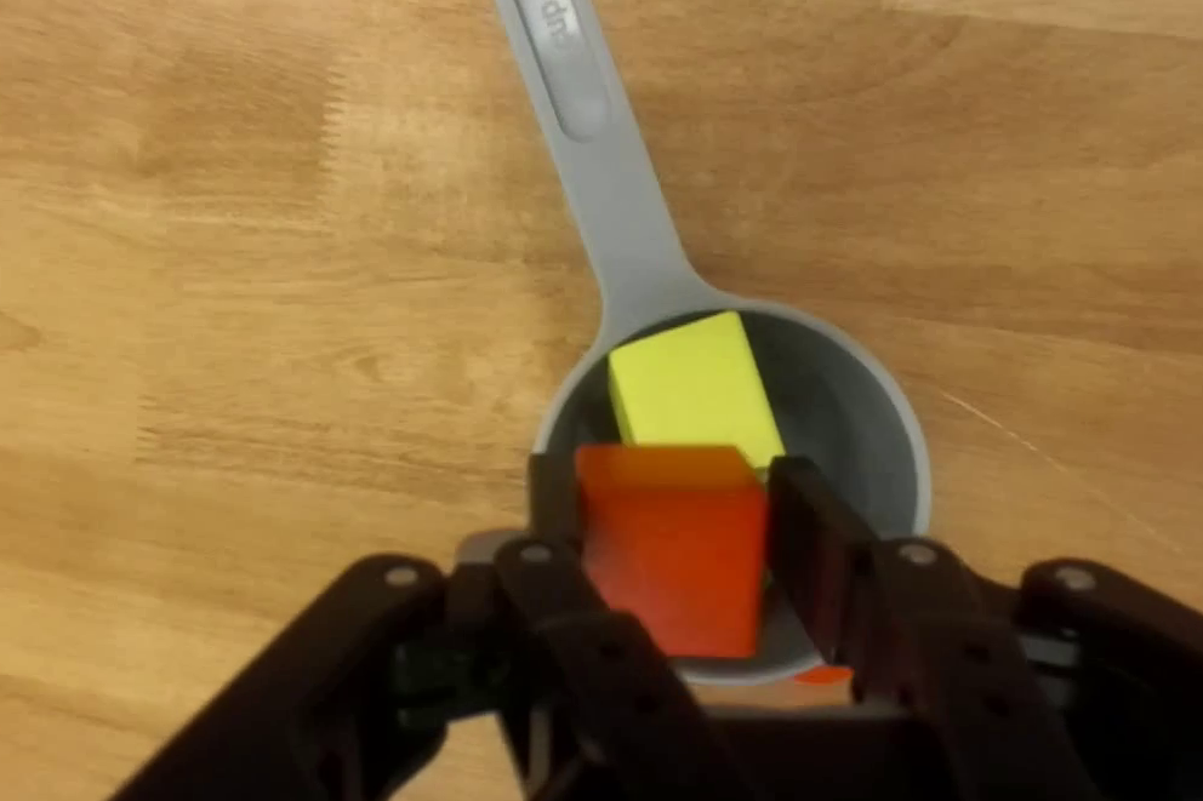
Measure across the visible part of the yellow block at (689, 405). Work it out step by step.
Physical size ≈ 3.2 cm
Edges: (619, 429), (762, 382)
Size in the image = √((762 - 619)² + (429 - 382)²) = 151 px
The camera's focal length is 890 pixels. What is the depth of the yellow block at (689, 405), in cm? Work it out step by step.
Distance from the camera = focal length · physical size / size in the image = 890 · 3.2 / 151 = 18.9 cm
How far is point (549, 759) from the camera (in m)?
0.103
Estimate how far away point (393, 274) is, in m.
0.257
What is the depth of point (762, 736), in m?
0.092
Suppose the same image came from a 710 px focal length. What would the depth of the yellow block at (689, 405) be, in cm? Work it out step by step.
Distance from the camera = focal length · physical size / size in the image = 710 · 3.2 / 151 = 15.0 cm
